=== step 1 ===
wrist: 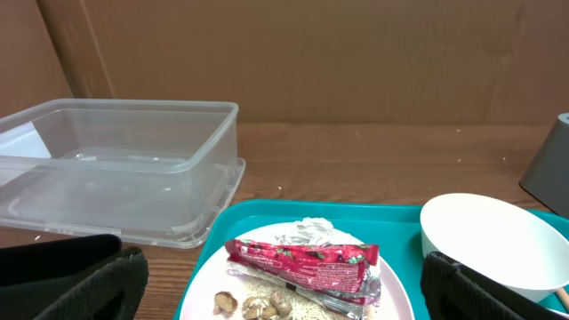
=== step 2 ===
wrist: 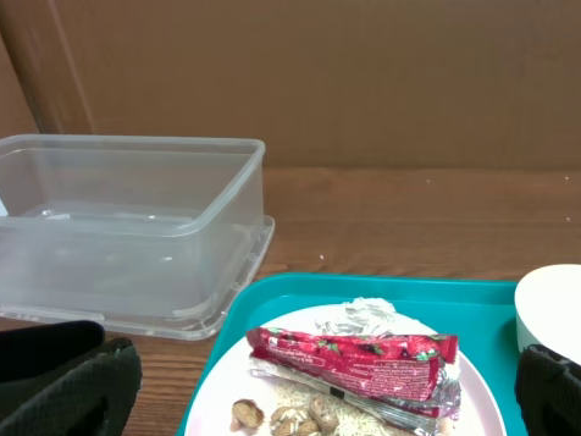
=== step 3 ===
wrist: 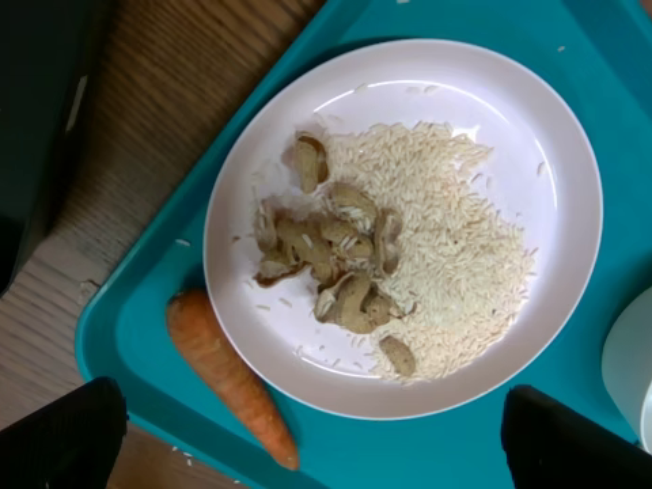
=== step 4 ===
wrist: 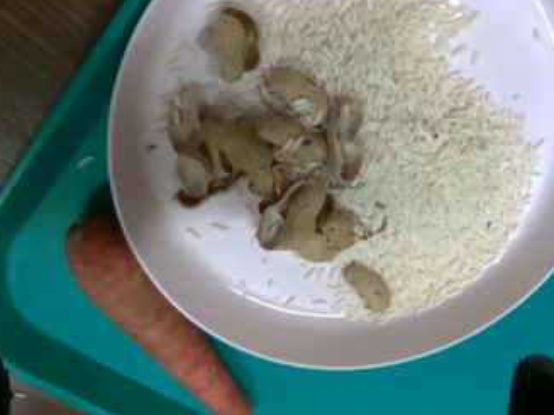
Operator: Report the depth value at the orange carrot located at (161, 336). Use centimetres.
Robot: Roughly 21.3 centimetres
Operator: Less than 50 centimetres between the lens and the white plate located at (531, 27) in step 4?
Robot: Yes
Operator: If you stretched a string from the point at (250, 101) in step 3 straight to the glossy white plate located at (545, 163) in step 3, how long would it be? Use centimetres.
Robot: Roughly 14.1 centimetres
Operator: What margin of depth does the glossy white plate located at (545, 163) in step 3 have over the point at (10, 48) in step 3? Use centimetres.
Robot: Roughly 3.5 centimetres
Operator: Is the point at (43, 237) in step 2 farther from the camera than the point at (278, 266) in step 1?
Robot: Yes
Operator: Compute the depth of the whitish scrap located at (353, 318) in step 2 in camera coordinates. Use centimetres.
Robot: Roughly 28.0 centimetres
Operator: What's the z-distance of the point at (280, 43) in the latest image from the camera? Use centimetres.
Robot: Roughly 18.9 centimetres
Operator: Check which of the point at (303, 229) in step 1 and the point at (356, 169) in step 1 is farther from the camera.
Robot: The point at (356, 169) in step 1
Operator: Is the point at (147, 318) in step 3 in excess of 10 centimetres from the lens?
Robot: Yes
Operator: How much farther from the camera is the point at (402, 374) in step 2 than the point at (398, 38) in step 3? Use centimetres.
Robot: 3.2 centimetres
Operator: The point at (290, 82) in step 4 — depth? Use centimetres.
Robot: Roughly 19.1 centimetres
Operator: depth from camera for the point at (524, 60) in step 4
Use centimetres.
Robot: Roughly 20.5 centimetres
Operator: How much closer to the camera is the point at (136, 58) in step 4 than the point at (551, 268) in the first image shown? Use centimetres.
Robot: 7.3 centimetres
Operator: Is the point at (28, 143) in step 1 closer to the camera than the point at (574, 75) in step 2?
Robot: Yes
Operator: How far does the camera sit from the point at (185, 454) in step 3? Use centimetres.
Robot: Roughly 26.1 centimetres
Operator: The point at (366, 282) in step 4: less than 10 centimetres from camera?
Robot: No
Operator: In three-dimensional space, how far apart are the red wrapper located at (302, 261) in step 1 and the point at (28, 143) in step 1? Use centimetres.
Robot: Roughly 44.8 centimetres
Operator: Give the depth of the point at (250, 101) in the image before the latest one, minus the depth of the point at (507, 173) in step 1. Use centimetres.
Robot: -25.5 centimetres
